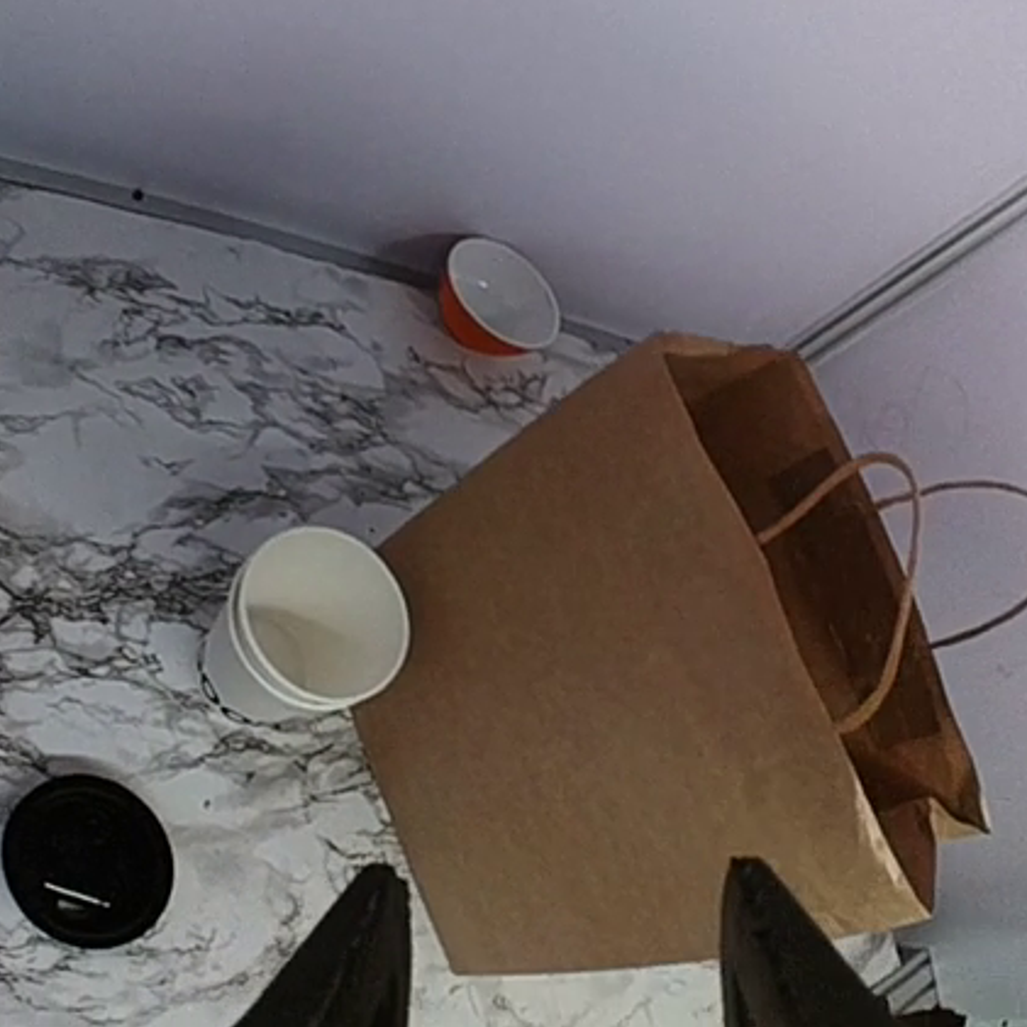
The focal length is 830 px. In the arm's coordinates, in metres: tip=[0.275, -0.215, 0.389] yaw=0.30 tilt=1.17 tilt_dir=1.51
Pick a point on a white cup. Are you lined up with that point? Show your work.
White cup: at (311, 635)
Going straight down, the gripper lands at: (97, 909)
Error right in the picture ≈ 0.090 m
Error up in the picture ≈ 0.174 m
Picture right, in the arm's axes = (cos(yaw), sin(yaw)) = (cos(0.30), sin(0.30)) = (0.955, 0.296)
Picture up, in the arm's axes = (-sin(yaw), cos(yaw)) = (-0.296, 0.955)
Move = error right * picture right + error up * picture up = 0.090 * (0.955, 0.296) + 0.174 * (-0.296, 0.955) = (0.034, 0.193) m
Goal = tip + move = (0.275, -0.215) + (0.034, 0.193) = (0.309, -0.022) m
Distance to move = sqrt(0.034^2 + 0.193^2) = 0.196 m
Lined up (within 0.02 m)? 0.196 >= 0.02, so no
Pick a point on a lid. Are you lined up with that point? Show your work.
Lid: at (89, 855)
Going straight down, the gripper lands at: (97, 909)
Error right in the picture ≈ -0.008 m
Error up in the picture ≈ 0.029 m
Picture right, in the arm's axes = (cos(yaw), sin(yaw)) = (cos(0.30), sin(0.30)) = (0.955, 0.296)
Picture up, in the arm's axes = (-sin(yaw), cos(yaw)) = (-0.296, 0.955)
Move = error right * picture right + error up * picture up = -0.008 * (0.955, 0.296) + 0.029 * (-0.296, 0.955) = (-0.016, 0.025) m
Goal = tip + move = (0.275, -0.215) + (-0.016, 0.025) = (0.259, -0.190) m
Distance to move = sqrt((-0.016)^2 + 0.025^2) = 0.030 m
Lined up (within 0.02 m)? 0.030 >= 0.02, so no
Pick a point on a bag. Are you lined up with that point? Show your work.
Bag: at (615, 715)
Going straight down, the gripper lands at: (97, 909)
Error right in the picture ≈ 0.166 m
Error up in the picture ≈ 0.099 m
Picture right, in the arm's axes = (cos(yaw), sin(yaw)) = (cos(0.30), sin(0.30)) = (0.955, 0.296)
Picture up, in the arm's axes = (-sin(yaw), cos(yaw)) = (-0.296, 0.955)
Move = error right * picture right + error up * picture up = 0.166 * (0.955, 0.296) + 0.099 * (-0.296, 0.955) = (0.129, 0.144) m
Goal = tip + move = (0.275, -0.215) + (0.129, 0.144) = (0.404, -0.071) m
Distance to move = sqrt(0.129^2 + 0.144^2) = 0.193 m
Lined up (within 0.02 m)? 0.193 >= 0.02, so no
